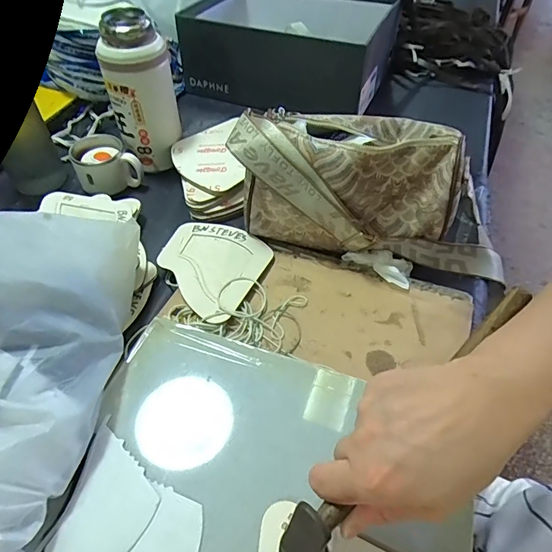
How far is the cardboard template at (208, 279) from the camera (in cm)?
45.8
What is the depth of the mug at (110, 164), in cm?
56.4
